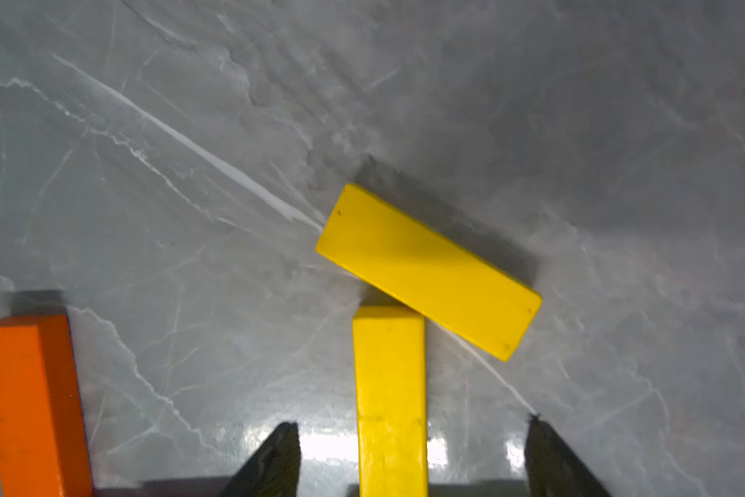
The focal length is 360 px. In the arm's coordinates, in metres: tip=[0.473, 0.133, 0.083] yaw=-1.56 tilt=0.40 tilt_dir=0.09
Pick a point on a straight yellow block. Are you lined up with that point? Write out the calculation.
Straight yellow block: at (390, 369)
Where the gripper would land: (403, 362)
Offset right in the image ≈ -0.006 m
Offset up in the image ≈ -0.004 m
Image right, in the arm's axes = (cos(yaw), sin(yaw)) = (cos(-1.56), sin(-1.56)) = (0.011, -1.000)
Image up, in the arm's axes = (-sin(yaw), cos(yaw)) = (1.000, 0.011)
Move = offset right × image right + offset up × image up = -0.006 × (0.011, -1.000) + (-0.004) × (1.000, 0.011) = (-0.004, 0.006) m
Goal = tip + move = (0.473, 0.133) + (-0.004, 0.006) = (0.469, 0.139) m
Distance to move = √((-0.004)² + 0.006²) = 0.007 m
Lined up (within 0.02 m)? 0.007 < 0.02, so yes
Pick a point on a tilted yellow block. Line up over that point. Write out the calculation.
Tilted yellow block: at (427, 269)
Where the gripper would land: (403, 362)
Offset right in the image ≈ 0.009 m
Offset up in the image ≈ 0.036 m
Image right, in the arm's axes = (cos(yaw), sin(yaw)) = (cos(-1.56), sin(-1.56)) = (0.011, -1.000)
Image up, in the arm's axes = (-sin(yaw), cos(yaw)) = (1.000, 0.011)
Move = offset right × image right + offset up × image up = 0.009 × (0.011, -1.000) + 0.036 × (1.000, 0.011) = (0.036, -0.009) m
Goal = tip + move = (0.473, 0.133) + (0.036, -0.009) = (0.509, 0.124) m
Distance to move = √(0.036² + (-0.009)²) = 0.037 m
Lined up before moving (within 0.02 m)? 0.037 ≥ 0.02, so no
